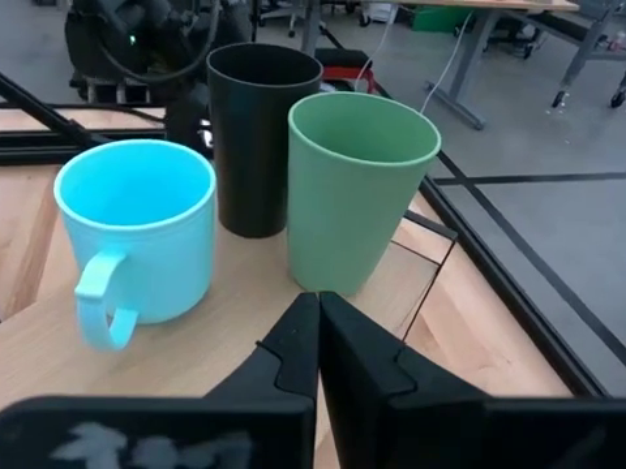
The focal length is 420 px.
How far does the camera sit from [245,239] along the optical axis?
336 millimetres

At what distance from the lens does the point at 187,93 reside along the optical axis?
40.6cm

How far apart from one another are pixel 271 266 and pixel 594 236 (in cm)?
234.0

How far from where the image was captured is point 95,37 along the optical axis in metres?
0.354

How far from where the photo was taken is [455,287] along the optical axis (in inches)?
21.19

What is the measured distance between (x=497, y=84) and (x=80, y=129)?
3.729 meters

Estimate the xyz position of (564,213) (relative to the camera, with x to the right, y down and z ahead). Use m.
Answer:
(1.300, -0.112, 2.313)

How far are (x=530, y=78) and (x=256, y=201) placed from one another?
4.234 m

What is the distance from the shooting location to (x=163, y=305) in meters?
0.240

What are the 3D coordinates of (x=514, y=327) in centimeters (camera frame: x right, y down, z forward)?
(22.9, 10.7, 50.3)

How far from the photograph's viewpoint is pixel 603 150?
9.662 feet

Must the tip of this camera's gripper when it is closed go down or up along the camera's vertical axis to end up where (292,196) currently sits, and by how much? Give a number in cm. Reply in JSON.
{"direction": "up", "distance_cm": 4.2}

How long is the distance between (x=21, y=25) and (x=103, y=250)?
4.030m

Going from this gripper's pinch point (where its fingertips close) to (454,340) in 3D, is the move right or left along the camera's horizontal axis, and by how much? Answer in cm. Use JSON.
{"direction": "right", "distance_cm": 15.3}

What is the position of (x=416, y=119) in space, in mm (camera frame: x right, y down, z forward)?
(61, -69, 259)

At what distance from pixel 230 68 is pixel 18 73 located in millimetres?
3016

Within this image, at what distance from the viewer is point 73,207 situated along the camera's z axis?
22.0 centimetres

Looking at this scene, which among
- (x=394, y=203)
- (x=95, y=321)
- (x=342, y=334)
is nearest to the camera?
(x=342, y=334)

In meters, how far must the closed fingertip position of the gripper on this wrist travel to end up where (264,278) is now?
0.202

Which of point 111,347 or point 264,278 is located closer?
point 111,347

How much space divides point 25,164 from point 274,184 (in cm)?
50.1

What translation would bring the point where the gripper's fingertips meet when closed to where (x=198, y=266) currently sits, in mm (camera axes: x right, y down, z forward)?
(-68, 0, 135)

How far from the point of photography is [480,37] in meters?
2.953

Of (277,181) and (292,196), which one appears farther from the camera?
(277,181)

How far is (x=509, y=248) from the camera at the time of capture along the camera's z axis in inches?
79.55

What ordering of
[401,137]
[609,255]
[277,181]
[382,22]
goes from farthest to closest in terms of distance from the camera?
[382,22], [609,255], [277,181], [401,137]

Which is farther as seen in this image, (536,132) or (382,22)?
(382,22)
